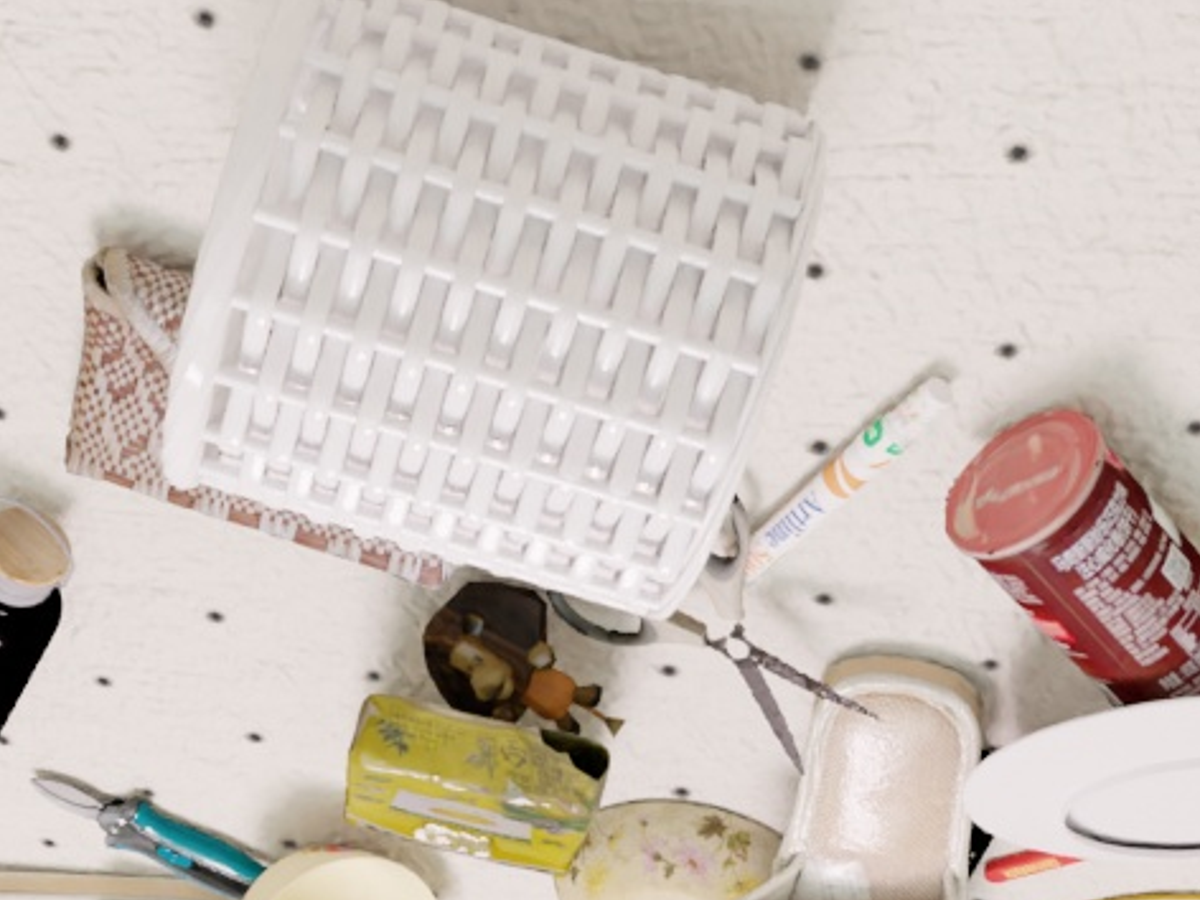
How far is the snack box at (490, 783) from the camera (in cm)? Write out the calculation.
Opposite edges: (347, 755), (596, 814)
Real size across the view ≈ 12.3 cm
Apparent size = √((596 - 347)² + (814 - 755)²) = 256 px
Focal length ≈ 2330 px
Distance = focal length · real size / apparent size = 2330 · 12.3 / 256 = 111.9 cm
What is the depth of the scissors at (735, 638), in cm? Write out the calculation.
Opposite edges: (730, 505), (868, 719)
Real size across the view ≈ 11.3 cm
Apparent size = √((868 - 730)² + (719 - 505)²) = 255 px
Distance = focal length · real size / apparent size = 2330 · 11.3 / 255 = 103.3 cm
